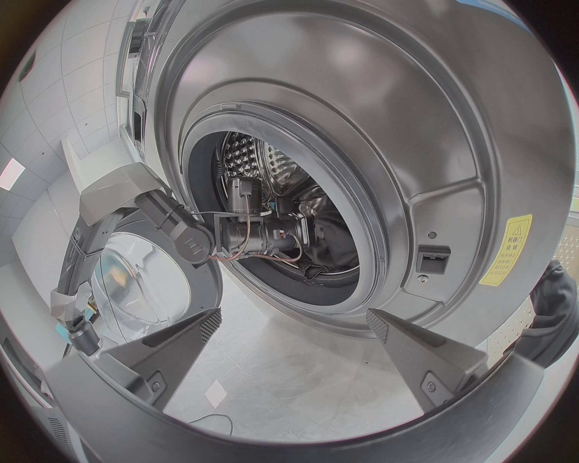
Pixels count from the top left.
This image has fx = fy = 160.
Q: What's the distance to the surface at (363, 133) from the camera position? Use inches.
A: approx. 2.7 inches
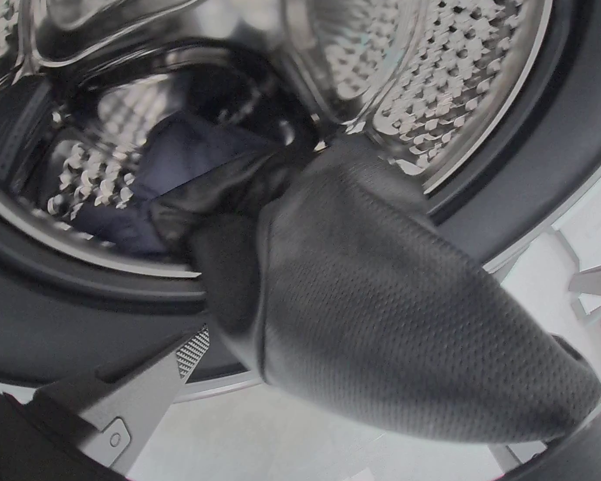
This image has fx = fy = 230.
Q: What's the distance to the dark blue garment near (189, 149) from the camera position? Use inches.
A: approx. 6.9 inches
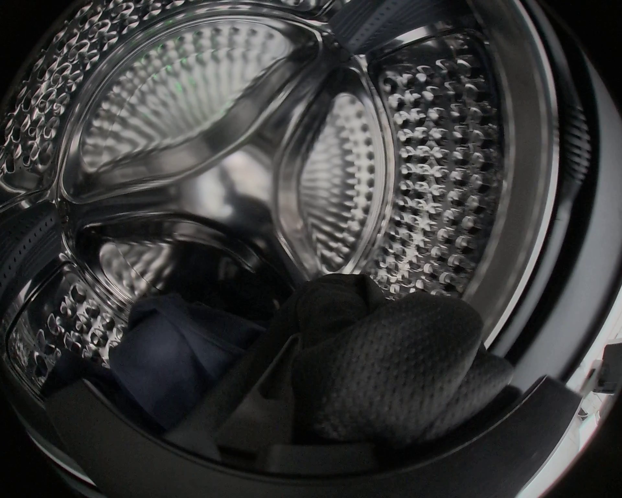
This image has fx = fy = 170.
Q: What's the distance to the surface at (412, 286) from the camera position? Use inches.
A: approx. 9.2 inches
